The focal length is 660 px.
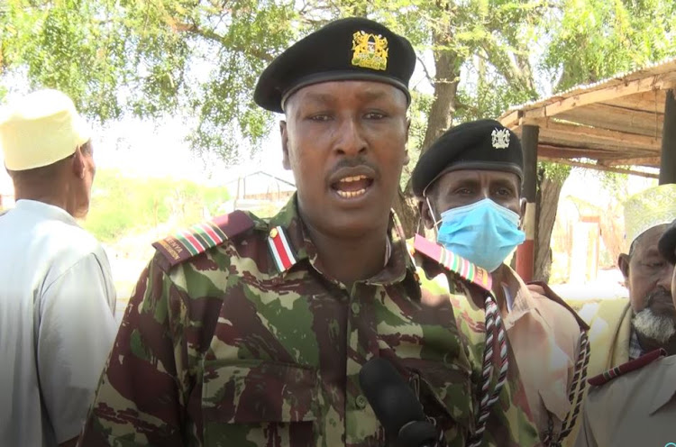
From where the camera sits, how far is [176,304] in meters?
1.53

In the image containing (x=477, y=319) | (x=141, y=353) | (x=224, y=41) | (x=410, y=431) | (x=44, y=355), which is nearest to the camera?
(x=410, y=431)

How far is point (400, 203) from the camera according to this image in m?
9.09

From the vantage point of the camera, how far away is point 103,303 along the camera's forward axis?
2217mm

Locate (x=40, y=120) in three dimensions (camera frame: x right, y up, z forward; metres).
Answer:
(-1.12, 0.39, 2.48)

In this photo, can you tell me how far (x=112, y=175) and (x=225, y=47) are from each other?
120 ft

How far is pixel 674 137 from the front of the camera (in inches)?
203

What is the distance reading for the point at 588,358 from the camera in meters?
2.41

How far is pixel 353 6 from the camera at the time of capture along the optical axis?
809cm

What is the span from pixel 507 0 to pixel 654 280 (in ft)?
23.3

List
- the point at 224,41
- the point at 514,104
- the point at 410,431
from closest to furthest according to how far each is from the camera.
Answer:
the point at 410,431, the point at 224,41, the point at 514,104

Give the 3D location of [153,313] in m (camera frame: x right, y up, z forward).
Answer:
(-0.42, -0.21, 1.51)

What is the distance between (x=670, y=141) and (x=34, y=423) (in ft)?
16.0

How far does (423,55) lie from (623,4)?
107 inches

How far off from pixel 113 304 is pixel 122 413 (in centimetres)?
98

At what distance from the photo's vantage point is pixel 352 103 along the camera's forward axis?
1.67 meters

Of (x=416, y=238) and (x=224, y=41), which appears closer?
(x=416, y=238)

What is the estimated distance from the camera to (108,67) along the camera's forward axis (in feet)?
27.1

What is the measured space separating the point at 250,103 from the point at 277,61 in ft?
25.9

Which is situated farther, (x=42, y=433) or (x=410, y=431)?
(x=42, y=433)

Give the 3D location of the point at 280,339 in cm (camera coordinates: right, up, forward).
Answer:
(-14, -28, 158)

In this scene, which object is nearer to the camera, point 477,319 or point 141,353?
point 141,353

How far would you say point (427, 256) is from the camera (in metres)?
1.92
